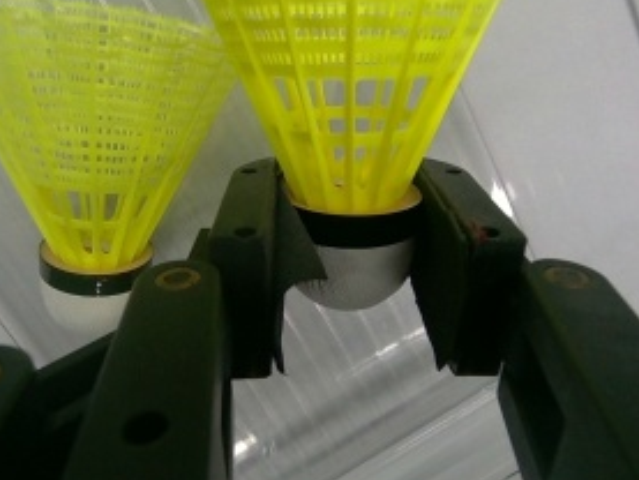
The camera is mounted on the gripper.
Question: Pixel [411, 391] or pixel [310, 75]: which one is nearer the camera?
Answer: Pixel [310, 75].

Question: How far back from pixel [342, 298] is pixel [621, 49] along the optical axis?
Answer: About 0.074m.

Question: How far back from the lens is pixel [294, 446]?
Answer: About 0.168m.

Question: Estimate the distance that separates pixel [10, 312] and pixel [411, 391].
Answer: About 0.128m.

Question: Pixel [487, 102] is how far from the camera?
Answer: About 0.157m.

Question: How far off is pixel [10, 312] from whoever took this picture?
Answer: About 0.144m.

